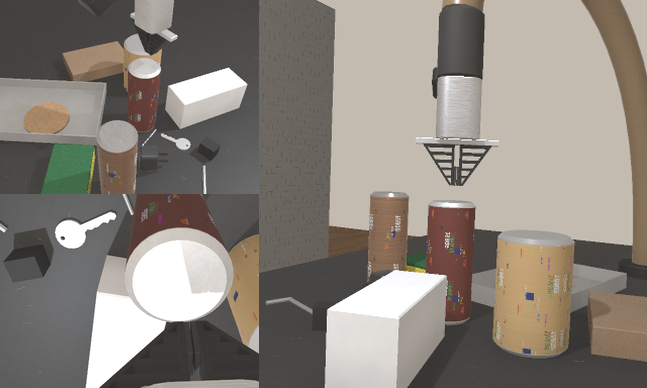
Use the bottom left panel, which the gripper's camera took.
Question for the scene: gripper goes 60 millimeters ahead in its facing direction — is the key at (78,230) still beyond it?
Yep
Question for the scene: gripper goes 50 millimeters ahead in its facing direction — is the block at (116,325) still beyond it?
Yep
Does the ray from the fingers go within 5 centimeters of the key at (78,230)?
Nope
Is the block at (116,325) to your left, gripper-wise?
Yep
